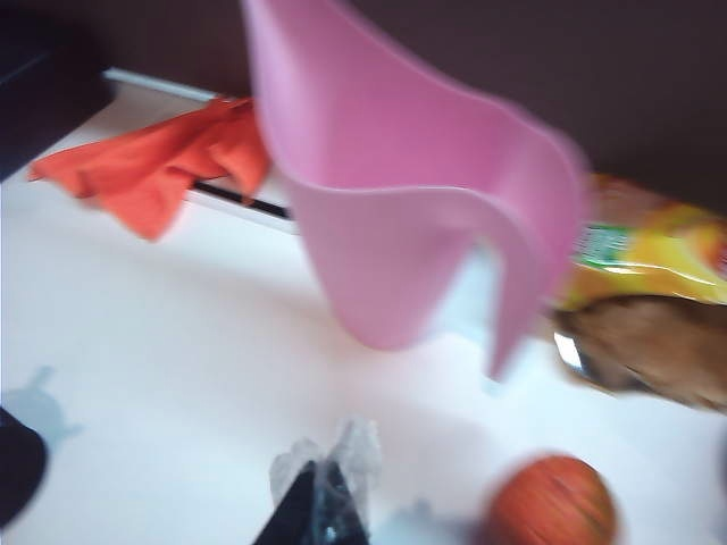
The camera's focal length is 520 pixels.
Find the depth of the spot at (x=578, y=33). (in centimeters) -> 39.4 centimeters
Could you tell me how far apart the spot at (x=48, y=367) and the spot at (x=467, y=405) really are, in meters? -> 0.334 meters
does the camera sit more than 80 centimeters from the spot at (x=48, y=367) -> No
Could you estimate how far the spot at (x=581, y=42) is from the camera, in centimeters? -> 39.9 centimeters
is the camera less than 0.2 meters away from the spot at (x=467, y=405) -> No
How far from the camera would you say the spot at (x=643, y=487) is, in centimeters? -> 33.9 centimeters
